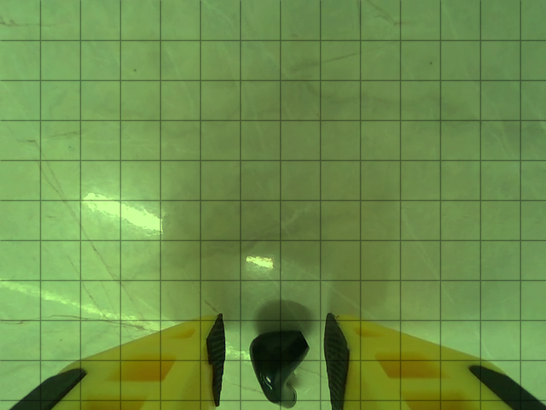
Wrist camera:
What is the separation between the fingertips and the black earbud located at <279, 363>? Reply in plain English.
The distance separating the black earbud located at <279, 363> from the fingertips is 0.3 in.
